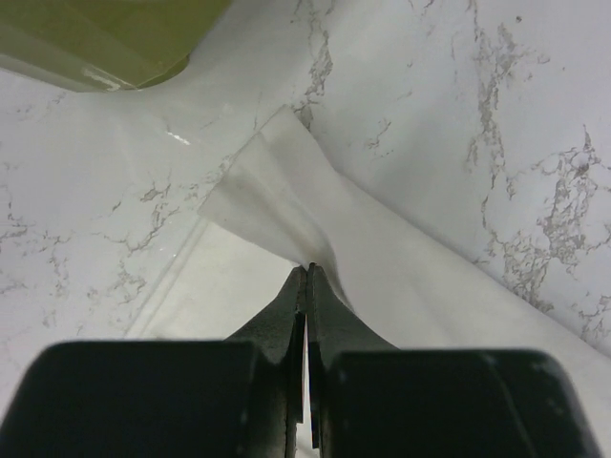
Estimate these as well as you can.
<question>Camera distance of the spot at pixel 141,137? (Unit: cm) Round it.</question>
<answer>It's roughly 21 cm from the lens.</answer>
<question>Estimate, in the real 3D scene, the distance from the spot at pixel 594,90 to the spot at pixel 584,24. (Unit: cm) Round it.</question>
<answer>roughly 4 cm</answer>
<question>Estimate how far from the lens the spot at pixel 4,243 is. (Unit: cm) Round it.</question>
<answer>Maybe 22 cm.</answer>
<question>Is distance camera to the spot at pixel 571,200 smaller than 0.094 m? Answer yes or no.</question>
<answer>No.</answer>
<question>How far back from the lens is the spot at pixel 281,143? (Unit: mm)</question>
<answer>About 207 mm.</answer>
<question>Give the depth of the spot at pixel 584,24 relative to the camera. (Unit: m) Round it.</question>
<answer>0.20 m, roughly.</answer>
